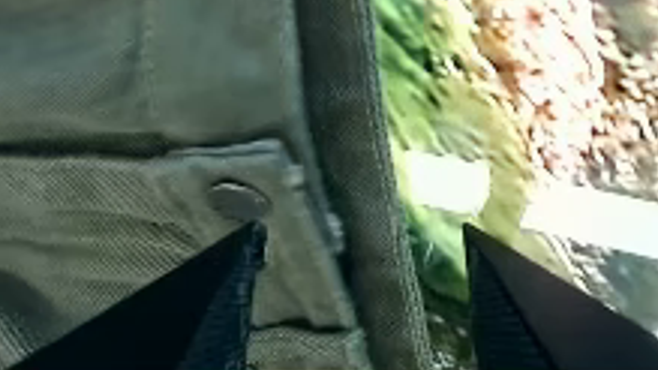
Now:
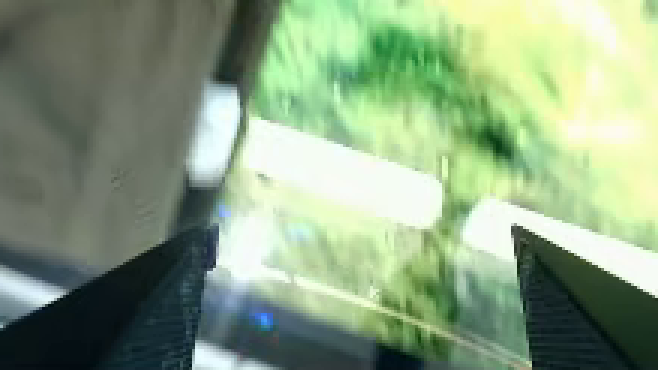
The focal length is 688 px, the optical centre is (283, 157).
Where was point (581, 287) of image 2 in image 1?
on the gripper
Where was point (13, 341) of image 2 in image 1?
on the gripper
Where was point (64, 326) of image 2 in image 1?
on the gripper
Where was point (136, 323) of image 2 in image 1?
on the gripper
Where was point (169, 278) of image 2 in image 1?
on the gripper
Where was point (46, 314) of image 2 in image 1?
on the gripper
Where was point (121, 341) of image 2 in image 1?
on the gripper
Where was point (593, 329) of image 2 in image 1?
on the gripper
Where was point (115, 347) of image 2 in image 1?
on the gripper
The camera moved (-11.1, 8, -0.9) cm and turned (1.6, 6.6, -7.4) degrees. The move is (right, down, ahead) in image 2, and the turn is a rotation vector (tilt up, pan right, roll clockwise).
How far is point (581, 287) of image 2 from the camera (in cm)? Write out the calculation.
In image 1: it moves with the camera, so can't triangulate
Depth ≈ 12.9 cm
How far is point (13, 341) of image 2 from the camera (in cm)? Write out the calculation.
In image 1: it moves with the camera, so can't triangulate
Depth ≈ 10.8 cm
